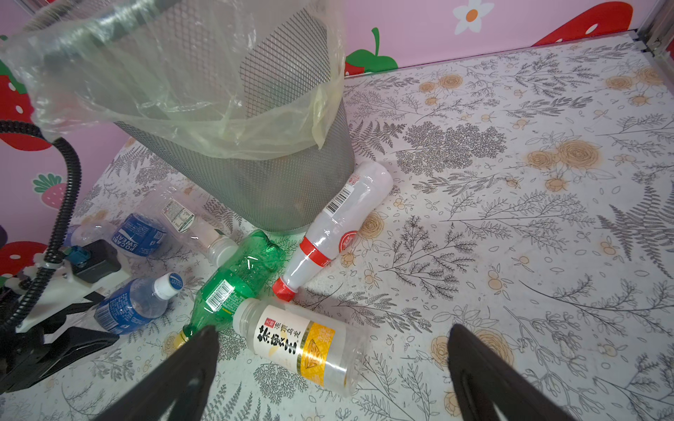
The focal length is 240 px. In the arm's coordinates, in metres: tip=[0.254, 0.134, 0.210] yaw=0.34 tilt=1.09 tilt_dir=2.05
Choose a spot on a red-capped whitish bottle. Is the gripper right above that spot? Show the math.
Red-capped whitish bottle: pixel (333, 230)
Spot straight below the gripper: (381, 364)
Offset right in the picture ≈ -0.037 m
Offset up in the picture ≈ 0.132 m
Picture right, in the arm's axes = (cos(yaw), sin(yaw)) = (cos(0.34), sin(0.34)) = (0.943, 0.333)
Picture up, in the arm's axes = (-sin(yaw), cos(yaw)) = (-0.333, 0.943)
Move = offset right · picture right + offset up · picture up = -0.037 · (0.943, 0.333) + 0.132 · (-0.333, 0.943) = (-0.079, 0.112) m
New position = tip + move = (0.254, 0.134) + (-0.079, 0.112) = (0.175, 0.246) m
Distance to move = √((-0.079)² + 0.112²) = 0.137 m
Lined up (within 0.02 m)? 0.137 ≥ 0.02, so no
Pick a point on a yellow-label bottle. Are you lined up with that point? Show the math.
Yellow-label bottle: pixel (310, 342)
Spot straight below the gripper: (381, 364)
Offset right in the picture ≈ -0.061 m
Offset up in the picture ≈ 0.015 m
Picture right, in the arm's axes = (cos(yaw), sin(yaw)) = (cos(0.34), sin(0.34)) = (0.943, 0.333)
Picture up, in the arm's axes = (-sin(yaw), cos(yaw)) = (-0.333, 0.943)
Move = offset right · picture right + offset up · picture up = -0.061 · (0.943, 0.333) + 0.015 · (-0.333, 0.943) = (-0.063, -0.006) m
New position = tip + move = (0.254, 0.134) + (-0.063, -0.006) = (0.191, 0.128) m
Distance to move = √((-0.063)² + (-0.006)²) = 0.063 m
Lined up (within 0.02 m)? 0.063 ≥ 0.02, so no
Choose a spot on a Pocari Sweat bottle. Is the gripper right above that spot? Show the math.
Pocari Sweat bottle: pixel (139, 301)
Spot straight below the gripper: (381, 364)
Offset right in the picture ≈ -0.308 m
Offset up in the picture ≈ 0.071 m
Picture right, in the arm's axes = (cos(yaw), sin(yaw)) = (cos(0.34), sin(0.34)) = (0.943, 0.333)
Picture up, in the arm's axes = (-sin(yaw), cos(yaw)) = (-0.333, 0.943)
Move = offset right · picture right + offset up · picture up = -0.308 · (0.943, 0.333) + 0.071 · (-0.333, 0.943) = (-0.314, -0.036) m
New position = tip + move = (0.254, 0.134) + (-0.314, -0.036) = (-0.060, 0.098) m
Distance to move = √((-0.314)² + (-0.036)²) = 0.316 m
Lined up (within 0.02 m)? 0.316 ≥ 0.02, so no
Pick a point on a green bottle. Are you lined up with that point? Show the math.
Green bottle: pixel (239, 278)
Spot straight below the gripper: (381, 364)
Offset right in the picture ≈ -0.158 m
Offset up in the picture ≈ 0.085 m
Picture right, in the arm's axes = (cos(yaw), sin(yaw)) = (cos(0.34), sin(0.34)) = (0.943, 0.333)
Picture up, in the arm's axes = (-sin(yaw), cos(yaw)) = (-0.333, 0.943)
Move = offset right · picture right + offset up · picture up = -0.158 · (0.943, 0.333) + 0.085 · (-0.333, 0.943) = (-0.177, 0.028) m
New position = tip + move = (0.254, 0.134) + (-0.177, 0.028) = (0.077, 0.162) m
Distance to move = √((-0.177)² + 0.028²) = 0.179 m
Lined up (within 0.02 m)? 0.179 ≥ 0.02, so no
